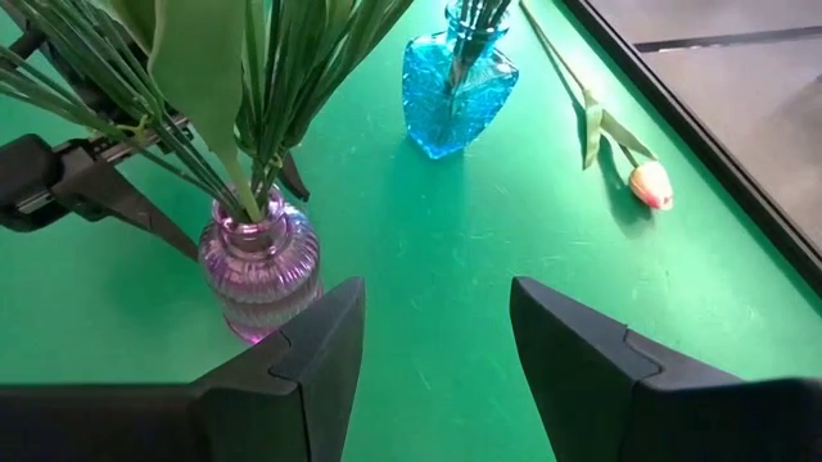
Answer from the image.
**In photo terms, if a rope tied to the tulip located at <649, 182> is pulled leftwards, does the tulip located at <649, 182> move away from the centre or toward the centre?**
toward the centre

**Cutting away the image from the top down, is the tulip located at <649, 182> gone before the blue vase located at <459, 82>?**
no

**In a horizontally flipped copy of this photo, which side would the blue vase located at <459, 82> be on compared with the tulip located at <649, 182>, left or right?**
right

